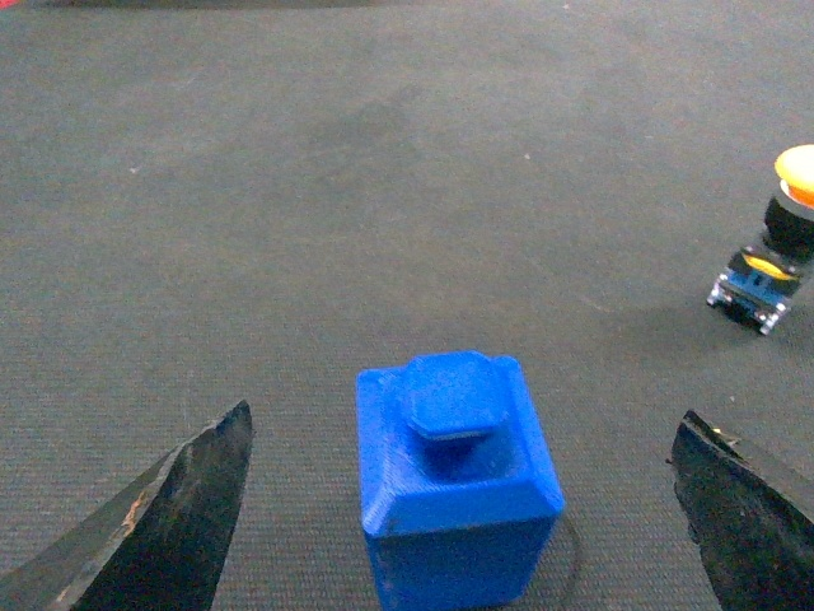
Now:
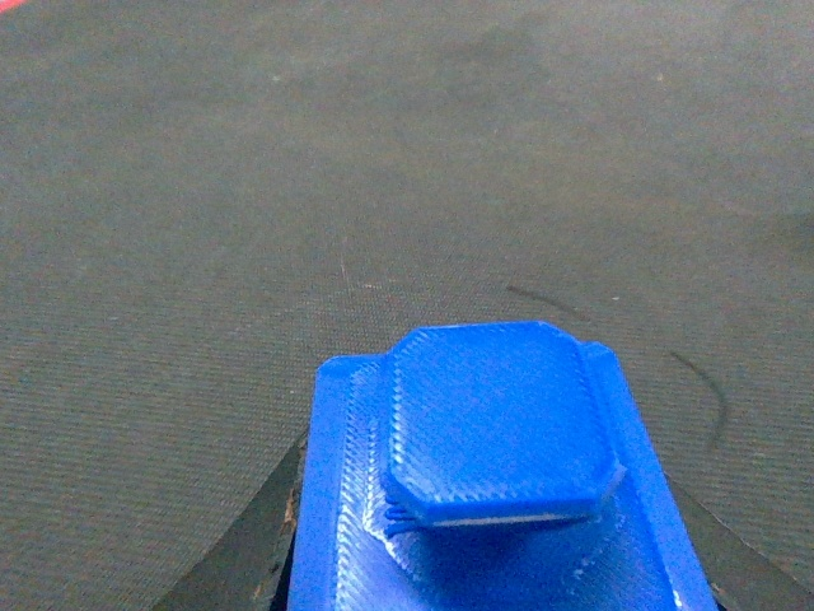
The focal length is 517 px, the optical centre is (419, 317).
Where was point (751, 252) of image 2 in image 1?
[608, 356]
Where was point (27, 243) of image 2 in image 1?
out of view
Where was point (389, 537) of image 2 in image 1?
moved
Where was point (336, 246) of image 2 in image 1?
[180, 382]
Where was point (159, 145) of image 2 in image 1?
out of view
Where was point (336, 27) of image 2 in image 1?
[206, 105]
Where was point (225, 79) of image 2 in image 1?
[76, 172]
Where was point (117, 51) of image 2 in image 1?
out of view
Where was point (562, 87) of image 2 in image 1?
[433, 170]
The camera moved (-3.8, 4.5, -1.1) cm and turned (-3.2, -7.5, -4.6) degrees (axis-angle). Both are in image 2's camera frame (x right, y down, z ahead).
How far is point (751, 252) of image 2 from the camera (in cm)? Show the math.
In image 1: (608, 356)
Lens distortion: small
Without the rotation = (608, 356) rotated by (3.2, 7.5, 4.6) degrees = (685, 347)
Shift in y = 347 − 252 = 95 px
Pixels from centre = 347 − 317 = 30 px
Depth = (focal length × move down − pixels from centre × move ahead) ÷ shift = (517 × 4.5 − 30 × (-1.1)) ÷ 95 = (2326.5 − (-33)) ÷ 95 = 2359.5 ÷ 95 = 24.8 cm
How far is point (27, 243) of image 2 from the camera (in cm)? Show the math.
In image 1: out of view, so can't triangulate
Depth ≈ 27.5 cm
